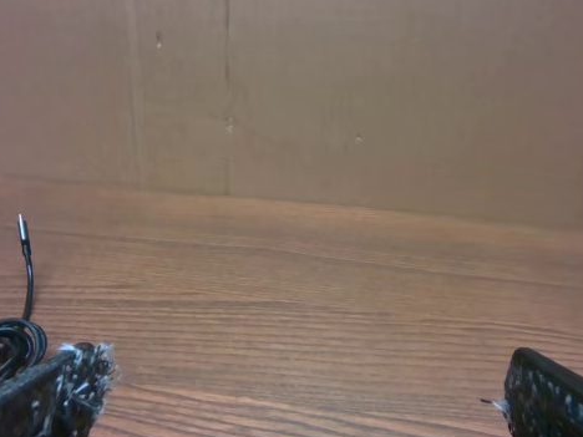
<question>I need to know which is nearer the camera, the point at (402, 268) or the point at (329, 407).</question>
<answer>point at (329, 407)</answer>
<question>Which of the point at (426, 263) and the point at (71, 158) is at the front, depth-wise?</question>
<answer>point at (426, 263)</answer>
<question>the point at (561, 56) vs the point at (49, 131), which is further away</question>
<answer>point at (49, 131)</answer>
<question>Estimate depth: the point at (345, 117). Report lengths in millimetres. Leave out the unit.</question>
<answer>582</answer>
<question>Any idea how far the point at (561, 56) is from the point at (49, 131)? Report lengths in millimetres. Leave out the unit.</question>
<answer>753</answer>
